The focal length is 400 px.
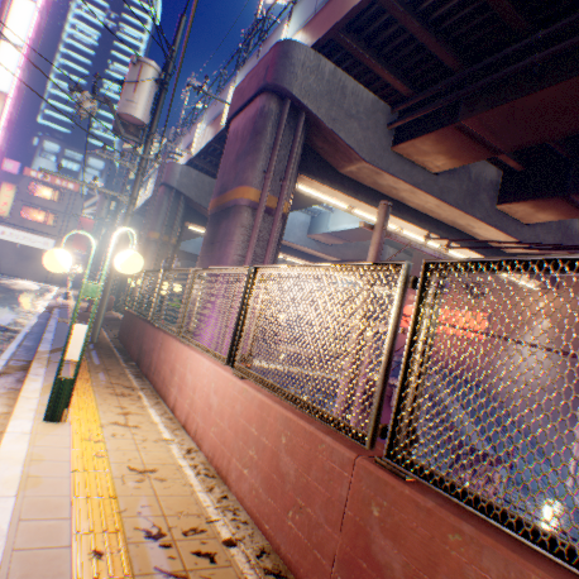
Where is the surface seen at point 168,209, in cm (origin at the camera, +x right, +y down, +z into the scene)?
(-693, -464, 2344)

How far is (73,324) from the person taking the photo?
4815 mm

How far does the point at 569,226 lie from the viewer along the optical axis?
58.0 feet

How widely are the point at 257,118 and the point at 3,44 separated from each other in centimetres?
2743

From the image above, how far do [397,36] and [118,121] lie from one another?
7.93 m

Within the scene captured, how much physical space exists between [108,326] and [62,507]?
534 inches

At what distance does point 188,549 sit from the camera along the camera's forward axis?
2.91 m

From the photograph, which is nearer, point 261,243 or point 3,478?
point 3,478

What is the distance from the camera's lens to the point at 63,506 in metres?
3.10

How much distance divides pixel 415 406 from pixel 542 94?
31.1 feet

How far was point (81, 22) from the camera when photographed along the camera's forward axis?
74978 millimetres

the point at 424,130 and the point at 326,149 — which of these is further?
the point at 326,149

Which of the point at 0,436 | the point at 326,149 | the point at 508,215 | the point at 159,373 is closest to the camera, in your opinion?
the point at 0,436

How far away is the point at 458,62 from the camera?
1017 cm

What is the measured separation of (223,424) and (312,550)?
1960 millimetres

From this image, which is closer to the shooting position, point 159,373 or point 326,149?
point 159,373

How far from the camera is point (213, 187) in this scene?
24.3m

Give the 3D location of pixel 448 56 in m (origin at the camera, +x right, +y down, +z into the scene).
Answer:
(3.99, -5.86, 10.06)

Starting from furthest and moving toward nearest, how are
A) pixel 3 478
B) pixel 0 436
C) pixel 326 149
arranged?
pixel 326 149, pixel 0 436, pixel 3 478

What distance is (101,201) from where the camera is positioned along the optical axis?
25.5 m

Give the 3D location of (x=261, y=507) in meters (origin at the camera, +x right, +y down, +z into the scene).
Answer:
(-0.23, 1.81, 3.37)

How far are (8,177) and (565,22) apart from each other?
55.6 m

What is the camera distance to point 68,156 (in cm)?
7486
